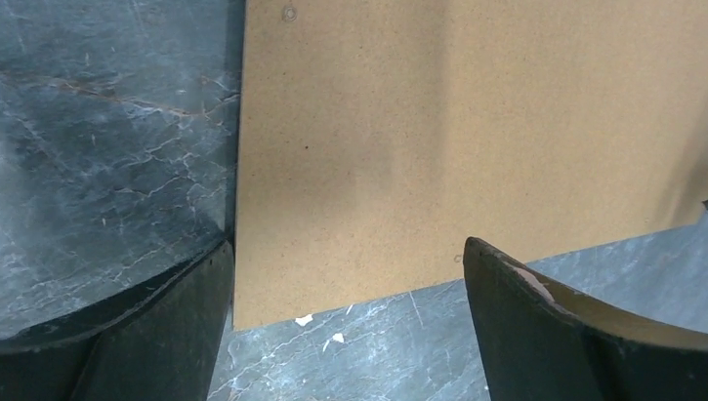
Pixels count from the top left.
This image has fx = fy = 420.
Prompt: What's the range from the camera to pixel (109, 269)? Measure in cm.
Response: Approximately 13cm.

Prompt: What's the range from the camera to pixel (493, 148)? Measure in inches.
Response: That's 8in.

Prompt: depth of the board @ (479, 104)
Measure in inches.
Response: Maybe 7in.

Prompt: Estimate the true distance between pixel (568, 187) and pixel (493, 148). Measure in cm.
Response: 8cm or so.

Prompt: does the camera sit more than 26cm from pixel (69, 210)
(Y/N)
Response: N

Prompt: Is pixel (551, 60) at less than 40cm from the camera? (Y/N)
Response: Y

